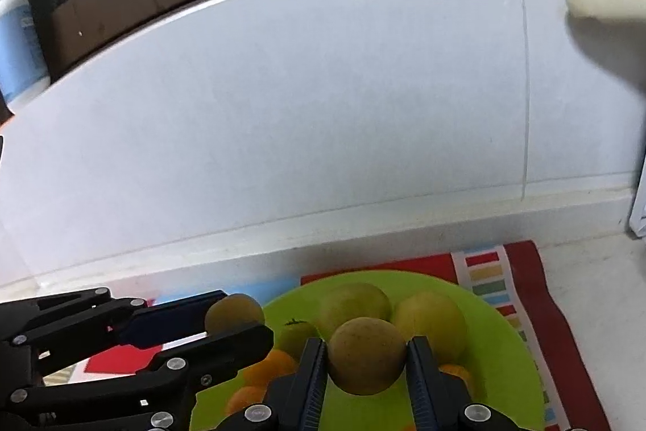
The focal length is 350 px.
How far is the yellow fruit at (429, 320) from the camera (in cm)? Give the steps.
Real size ≈ 4.8 cm
Edge pixels: (402, 301), (466, 346)
Size in pixels = √((466 - 402)² + (346 - 301)²) = 78 px
Depth = focal length · real size / size in pixels = 350 · 4.8 / 78 = 21.5 cm
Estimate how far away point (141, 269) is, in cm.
29.8
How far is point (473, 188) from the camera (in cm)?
27.9
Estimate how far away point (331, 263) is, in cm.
29.5
